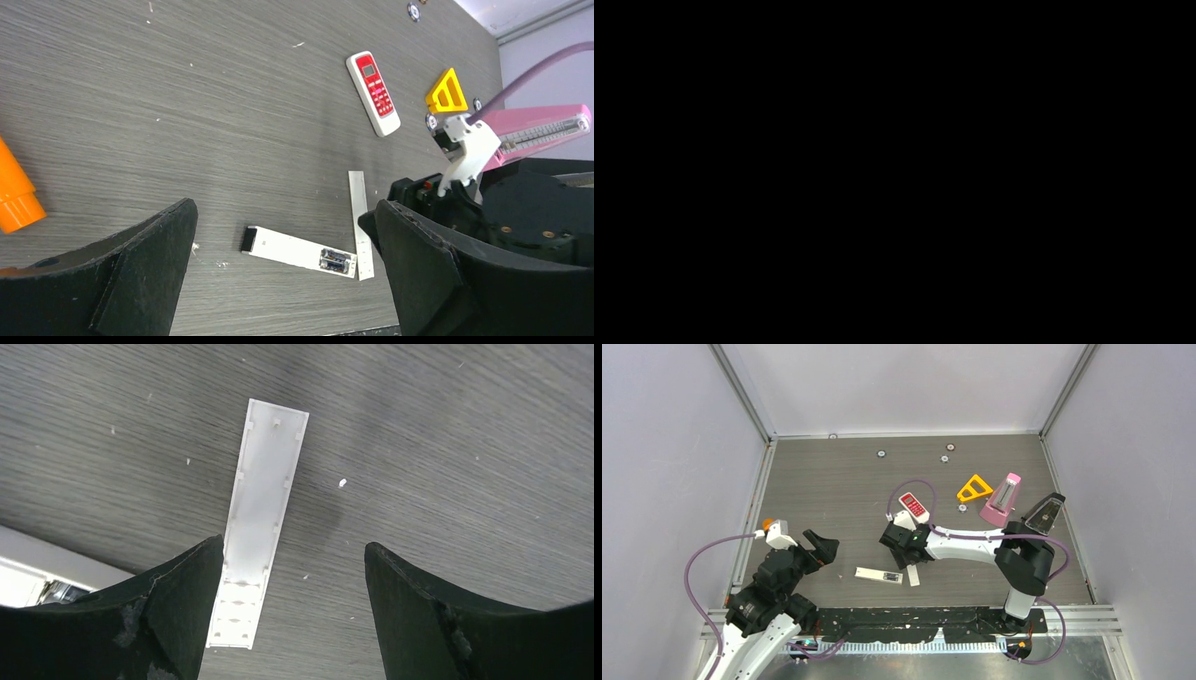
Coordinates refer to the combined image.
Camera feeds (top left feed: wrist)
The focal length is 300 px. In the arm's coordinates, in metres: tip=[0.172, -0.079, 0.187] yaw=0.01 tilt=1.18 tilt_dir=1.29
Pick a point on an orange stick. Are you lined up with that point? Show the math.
Orange stick: at (14, 196)
Going straight down, the gripper lands at: (187, 220)
Offset right in the image ≈ -0.126 m
Offset up in the image ≈ 0.012 m
Image right, in the arm's axes = (cos(yaw), sin(yaw)) = (cos(0.01), sin(0.01)) = (1.000, 0.010)
Image up, in the arm's axes = (-sin(yaw), cos(yaw)) = (-0.010, 1.000)
Move = offset right · image right + offset up · image up = -0.126 · (1.000, 0.010) + 0.012 · (-0.010, 1.000) = (-0.126, 0.011) m
Goal = tip + move = (0.172, -0.079) + (-0.126, 0.011) = (0.046, -0.068) m
Length of the move = √((-0.126)² + 0.011²) = 0.126 m
Lined up (within 0.02 m)? 0.126 ≥ 0.02, so no
